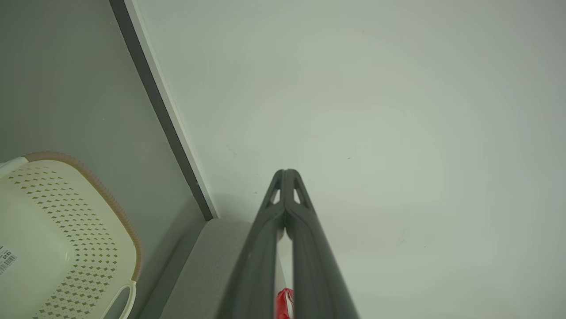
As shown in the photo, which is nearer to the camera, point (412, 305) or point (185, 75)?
point (185, 75)

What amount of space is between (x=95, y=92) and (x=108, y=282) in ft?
1.372

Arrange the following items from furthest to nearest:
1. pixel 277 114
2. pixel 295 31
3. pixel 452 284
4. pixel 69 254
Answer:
pixel 452 284, pixel 277 114, pixel 295 31, pixel 69 254

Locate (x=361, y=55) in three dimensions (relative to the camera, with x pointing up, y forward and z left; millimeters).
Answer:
(285, 525, -192)

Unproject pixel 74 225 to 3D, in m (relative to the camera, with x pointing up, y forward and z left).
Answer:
(-0.101, 0.359, 0.376)

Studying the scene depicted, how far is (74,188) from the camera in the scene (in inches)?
12.29

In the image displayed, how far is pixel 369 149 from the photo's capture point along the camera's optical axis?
0.665 metres

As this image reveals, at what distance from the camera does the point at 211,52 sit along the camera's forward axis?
1.751ft

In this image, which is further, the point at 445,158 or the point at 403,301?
the point at 403,301

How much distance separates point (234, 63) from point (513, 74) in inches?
28.17

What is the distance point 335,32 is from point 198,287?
749 millimetres

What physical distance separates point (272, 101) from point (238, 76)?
112 millimetres

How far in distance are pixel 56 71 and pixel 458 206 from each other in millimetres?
1151

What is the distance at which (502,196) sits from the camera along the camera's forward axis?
2.189 ft

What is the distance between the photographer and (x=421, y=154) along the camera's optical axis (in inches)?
25.66

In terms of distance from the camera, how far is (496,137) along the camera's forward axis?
57.4cm

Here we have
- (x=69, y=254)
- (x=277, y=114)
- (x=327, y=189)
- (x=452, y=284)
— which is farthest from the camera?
(x=452, y=284)

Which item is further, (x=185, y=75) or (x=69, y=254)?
(x=185, y=75)

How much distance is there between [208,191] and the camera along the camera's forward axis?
78.8cm

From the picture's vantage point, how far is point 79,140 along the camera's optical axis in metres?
0.434

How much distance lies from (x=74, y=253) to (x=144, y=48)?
500 millimetres

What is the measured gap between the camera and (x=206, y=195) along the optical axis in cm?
79.3

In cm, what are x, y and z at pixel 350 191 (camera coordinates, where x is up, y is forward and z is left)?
(-8.0, 75.4, -23.3)
